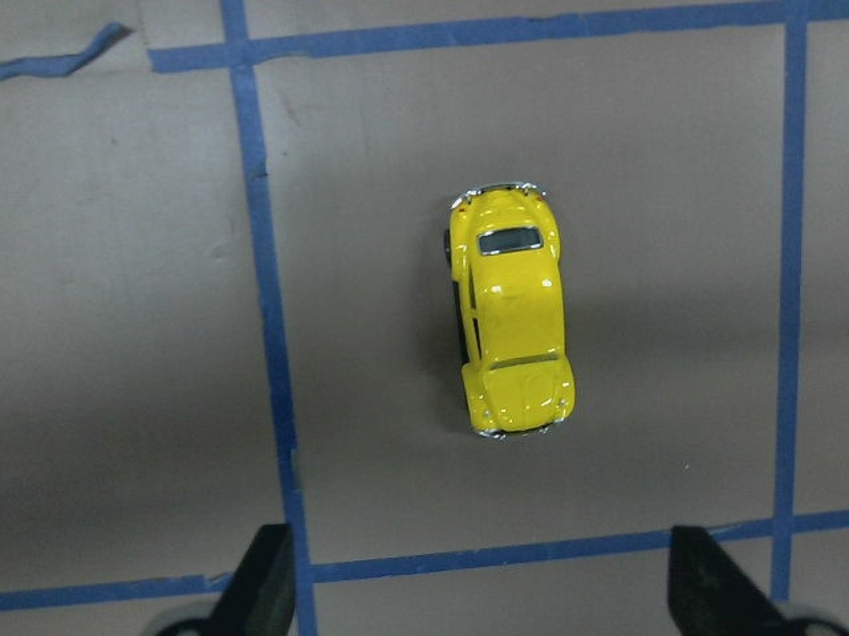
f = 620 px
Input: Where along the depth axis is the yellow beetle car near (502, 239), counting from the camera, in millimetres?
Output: 247 mm.
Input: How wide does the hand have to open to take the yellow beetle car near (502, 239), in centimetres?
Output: 4.4 cm.
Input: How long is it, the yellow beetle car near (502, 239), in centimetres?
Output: 10.9 cm.
